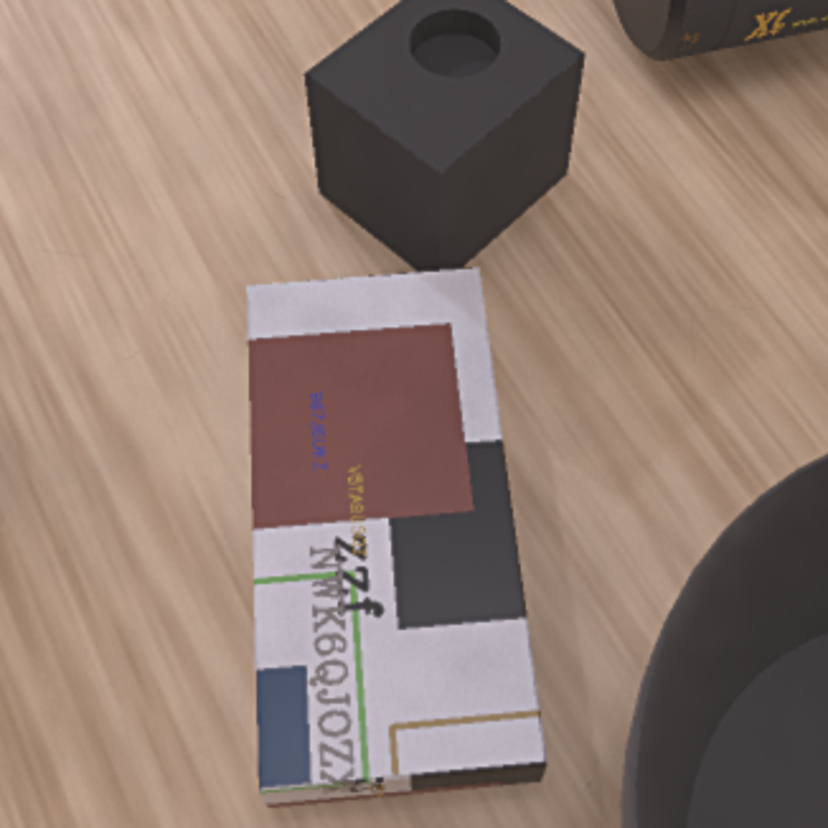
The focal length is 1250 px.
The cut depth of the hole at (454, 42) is 10 millimetres.
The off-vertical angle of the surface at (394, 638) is 90 deg.
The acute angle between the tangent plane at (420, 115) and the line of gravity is 90 deg.
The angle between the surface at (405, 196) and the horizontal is 90 deg.
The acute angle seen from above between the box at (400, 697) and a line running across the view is 85 deg.
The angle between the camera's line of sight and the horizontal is 63 deg.
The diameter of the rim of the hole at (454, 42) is 28 millimetres.
